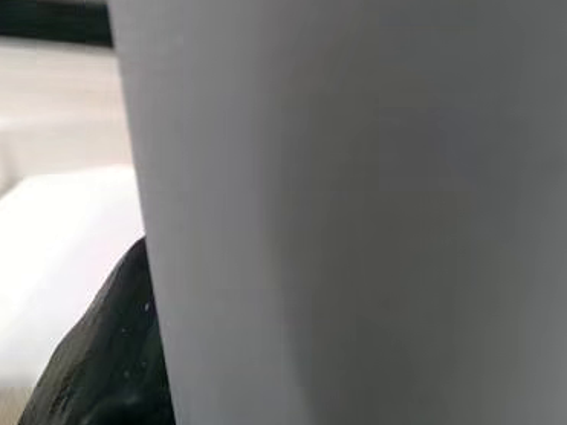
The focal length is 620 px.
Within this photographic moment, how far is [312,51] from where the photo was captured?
0.046 m

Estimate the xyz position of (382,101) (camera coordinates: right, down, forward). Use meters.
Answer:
(0.008, -0.009, 0.047)

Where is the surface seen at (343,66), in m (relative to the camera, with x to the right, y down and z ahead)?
(0.004, -0.011, 0.046)

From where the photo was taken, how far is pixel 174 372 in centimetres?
6.0

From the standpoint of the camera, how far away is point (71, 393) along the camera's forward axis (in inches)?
2.34

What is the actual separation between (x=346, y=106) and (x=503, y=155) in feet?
0.043

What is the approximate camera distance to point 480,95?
0.151 feet

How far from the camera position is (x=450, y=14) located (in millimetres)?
43

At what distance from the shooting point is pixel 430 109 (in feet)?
0.154

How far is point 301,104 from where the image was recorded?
1.89 inches

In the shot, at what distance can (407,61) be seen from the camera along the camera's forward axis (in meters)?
0.045

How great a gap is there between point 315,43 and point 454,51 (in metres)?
0.010

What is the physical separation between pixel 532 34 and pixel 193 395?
0.140ft

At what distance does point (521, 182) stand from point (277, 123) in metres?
0.020

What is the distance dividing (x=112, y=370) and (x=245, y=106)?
2.9cm

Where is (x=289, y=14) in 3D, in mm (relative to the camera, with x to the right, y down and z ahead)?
(0, -15, 45)

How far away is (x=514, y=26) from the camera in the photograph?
44 millimetres
